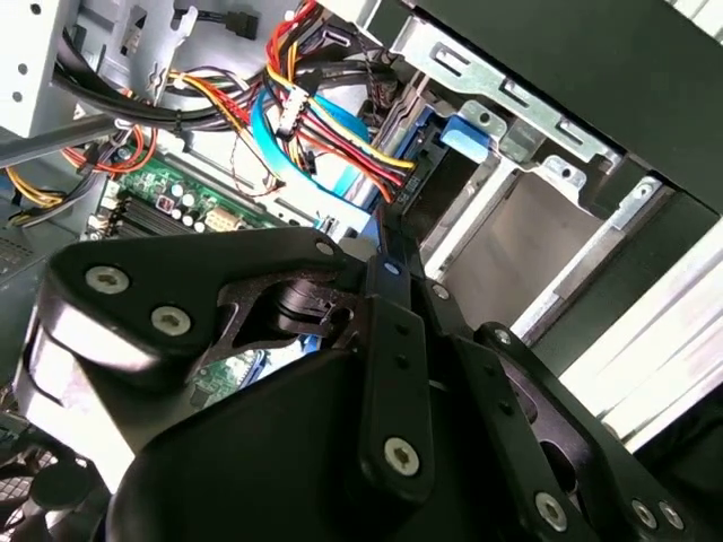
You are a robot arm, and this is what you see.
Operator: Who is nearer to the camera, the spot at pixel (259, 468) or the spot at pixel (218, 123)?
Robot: the spot at pixel (259, 468)
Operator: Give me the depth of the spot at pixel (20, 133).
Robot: 15.8 cm
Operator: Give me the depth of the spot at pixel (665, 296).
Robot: 35.3 cm
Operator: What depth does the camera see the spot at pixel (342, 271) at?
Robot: 11.7 cm
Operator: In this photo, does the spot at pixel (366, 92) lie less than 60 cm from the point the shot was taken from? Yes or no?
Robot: yes
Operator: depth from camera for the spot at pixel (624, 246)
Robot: 15.5 cm
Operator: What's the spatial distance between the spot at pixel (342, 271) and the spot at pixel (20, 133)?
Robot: 13.3 cm
